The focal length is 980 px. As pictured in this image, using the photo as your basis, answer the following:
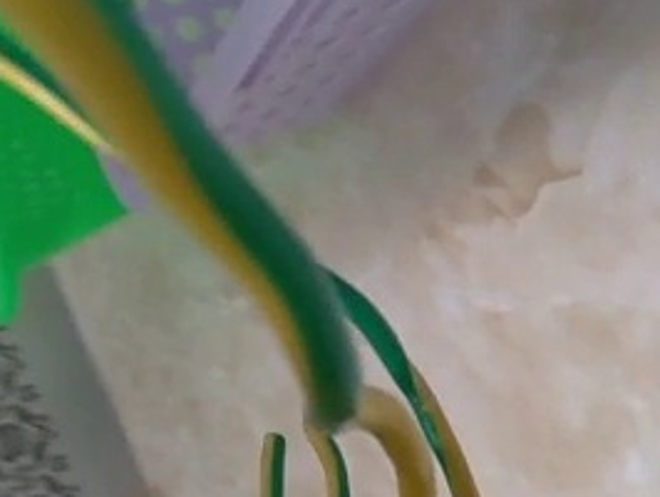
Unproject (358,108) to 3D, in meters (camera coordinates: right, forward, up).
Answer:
(0.010, 0.345, 0.048)

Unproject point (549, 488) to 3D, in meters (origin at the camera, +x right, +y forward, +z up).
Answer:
(0.073, 0.314, -0.079)

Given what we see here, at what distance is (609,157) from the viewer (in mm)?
254

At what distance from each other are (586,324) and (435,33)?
0.320 ft

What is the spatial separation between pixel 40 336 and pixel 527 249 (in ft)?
1.88

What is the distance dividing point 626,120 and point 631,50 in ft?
0.06

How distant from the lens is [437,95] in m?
0.31

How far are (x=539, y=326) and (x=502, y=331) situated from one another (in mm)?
19

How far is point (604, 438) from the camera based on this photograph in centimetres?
28.5

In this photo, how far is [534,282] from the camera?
0.29 m

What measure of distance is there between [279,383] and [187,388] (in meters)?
0.13

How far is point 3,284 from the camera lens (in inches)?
18.02

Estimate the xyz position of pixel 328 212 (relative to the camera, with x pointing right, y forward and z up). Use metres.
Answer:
(0.000, 0.382, 0.013)

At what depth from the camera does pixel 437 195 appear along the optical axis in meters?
0.32

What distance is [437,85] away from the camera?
1.000ft

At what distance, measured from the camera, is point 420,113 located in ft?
1.04

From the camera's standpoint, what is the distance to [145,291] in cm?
58.9
